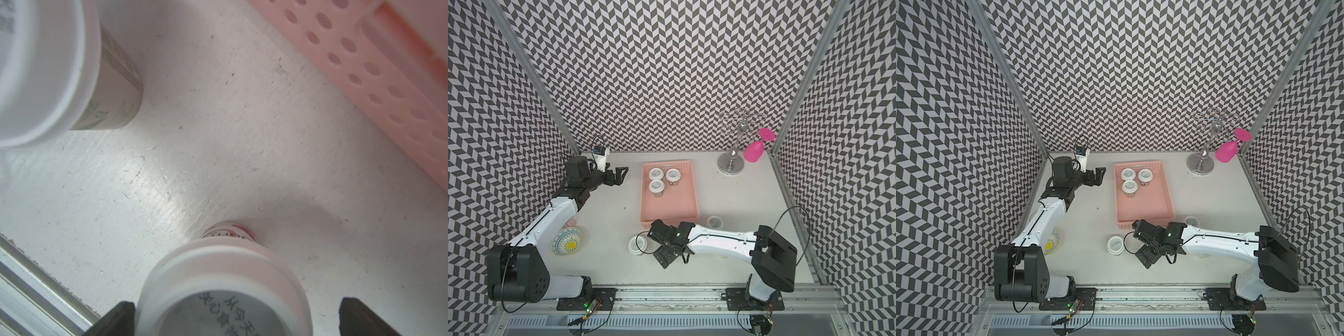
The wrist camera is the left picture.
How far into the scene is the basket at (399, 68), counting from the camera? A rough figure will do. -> 84 millimetres
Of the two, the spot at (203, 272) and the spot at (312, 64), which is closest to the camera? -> the spot at (203, 272)
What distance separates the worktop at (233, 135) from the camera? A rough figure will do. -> 143 millimetres
